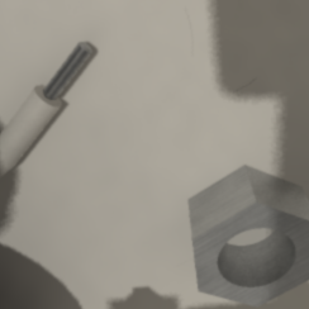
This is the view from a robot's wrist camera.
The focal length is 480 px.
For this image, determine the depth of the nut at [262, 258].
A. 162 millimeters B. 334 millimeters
A.
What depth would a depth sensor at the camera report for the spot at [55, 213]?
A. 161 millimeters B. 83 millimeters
A.
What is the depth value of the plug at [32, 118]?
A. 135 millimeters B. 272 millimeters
A.
